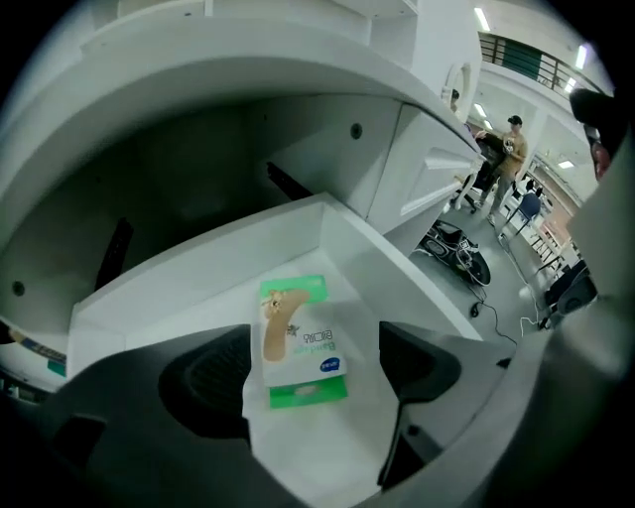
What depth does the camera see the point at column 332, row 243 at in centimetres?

~18 centimetres

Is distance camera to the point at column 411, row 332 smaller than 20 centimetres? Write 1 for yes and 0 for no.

1

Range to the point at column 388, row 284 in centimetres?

~13 centimetres

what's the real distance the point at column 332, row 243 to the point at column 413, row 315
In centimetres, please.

~12 centimetres

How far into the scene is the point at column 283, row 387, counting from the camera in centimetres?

~10 centimetres

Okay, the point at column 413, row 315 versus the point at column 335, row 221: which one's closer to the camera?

the point at column 413, row 315

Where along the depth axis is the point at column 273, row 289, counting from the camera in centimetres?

~15 centimetres

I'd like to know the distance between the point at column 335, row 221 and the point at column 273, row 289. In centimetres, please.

~10 centimetres

